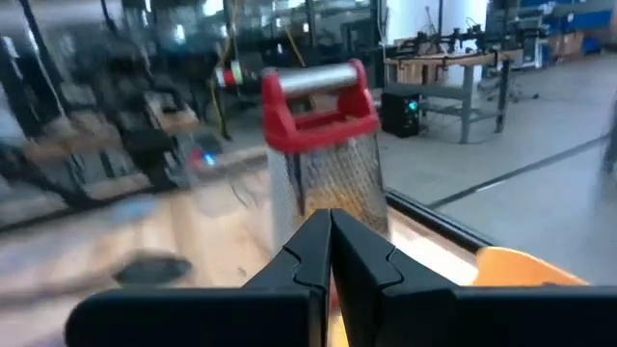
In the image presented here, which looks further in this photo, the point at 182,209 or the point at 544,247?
the point at 544,247

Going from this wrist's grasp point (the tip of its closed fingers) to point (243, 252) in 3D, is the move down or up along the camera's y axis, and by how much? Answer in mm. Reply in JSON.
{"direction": "down", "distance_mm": 103}

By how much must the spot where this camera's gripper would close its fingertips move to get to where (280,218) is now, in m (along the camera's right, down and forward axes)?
(-0.041, 0.033, 0.247)

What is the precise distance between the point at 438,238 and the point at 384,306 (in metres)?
0.44

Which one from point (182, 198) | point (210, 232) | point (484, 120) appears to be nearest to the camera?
point (210, 232)

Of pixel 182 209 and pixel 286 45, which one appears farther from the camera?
pixel 286 45

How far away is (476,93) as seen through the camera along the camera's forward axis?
3656 millimetres

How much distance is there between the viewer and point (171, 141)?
27.25 inches

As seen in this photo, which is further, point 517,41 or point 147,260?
point 517,41

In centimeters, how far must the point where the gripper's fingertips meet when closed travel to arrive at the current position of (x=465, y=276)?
34.6

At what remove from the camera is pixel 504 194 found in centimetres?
225.5

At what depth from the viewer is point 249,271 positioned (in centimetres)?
43.7

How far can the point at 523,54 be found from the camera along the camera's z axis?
3.35 m

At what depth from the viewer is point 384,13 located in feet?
12.65

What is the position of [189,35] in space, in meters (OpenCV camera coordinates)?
(-1.141, -1.327, 3.021)

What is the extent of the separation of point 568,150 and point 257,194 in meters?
3.29

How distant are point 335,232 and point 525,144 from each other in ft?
11.92

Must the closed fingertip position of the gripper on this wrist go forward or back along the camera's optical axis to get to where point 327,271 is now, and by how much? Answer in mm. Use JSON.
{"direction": "back", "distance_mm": 43}

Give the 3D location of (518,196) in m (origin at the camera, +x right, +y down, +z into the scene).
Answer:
(1.493, 0.169, 2.205)

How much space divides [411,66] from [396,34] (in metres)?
0.55

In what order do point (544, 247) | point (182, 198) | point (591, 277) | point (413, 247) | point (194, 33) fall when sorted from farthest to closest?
point (194, 33)
point (544, 247)
point (591, 277)
point (182, 198)
point (413, 247)

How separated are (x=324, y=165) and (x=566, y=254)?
1.93 m

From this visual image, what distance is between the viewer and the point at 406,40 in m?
3.87

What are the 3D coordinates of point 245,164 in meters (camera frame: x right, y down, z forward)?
(-0.160, -0.021, 0.813)

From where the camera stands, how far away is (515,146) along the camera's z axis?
3013 mm

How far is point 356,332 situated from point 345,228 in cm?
2.6

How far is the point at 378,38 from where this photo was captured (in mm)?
3943
